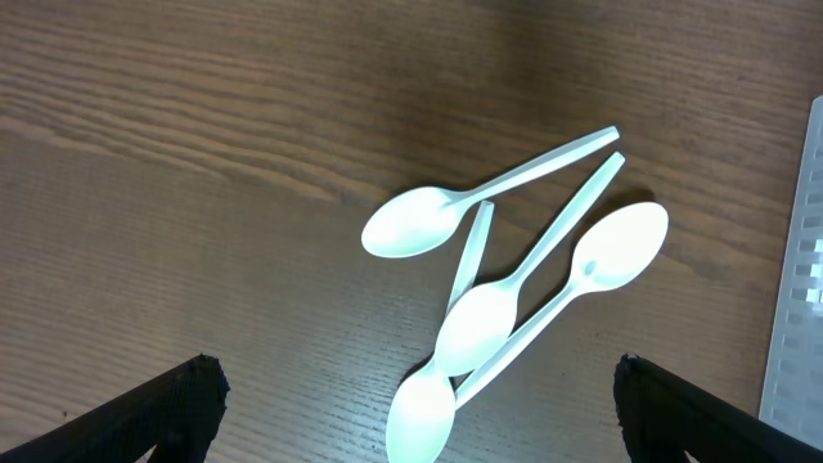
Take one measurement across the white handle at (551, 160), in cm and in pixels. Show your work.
True span ≈ 10.3 cm
Edge pixels: (464, 201), (617, 131)
Span in the image = √((617 - 464)² + (201 - 131)²) = 168 px
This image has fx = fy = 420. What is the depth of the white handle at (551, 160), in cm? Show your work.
Depth = focal length · true span / span in the image = 420 · 10.3 / 168 = 25.8 cm
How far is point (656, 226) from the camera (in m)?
0.236
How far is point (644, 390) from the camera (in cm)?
8.3
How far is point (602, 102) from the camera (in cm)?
25.5
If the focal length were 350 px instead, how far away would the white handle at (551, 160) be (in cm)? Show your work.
Depth = focal length · true span / span in the image = 350 · 10.3 / 168 = 21.5 cm
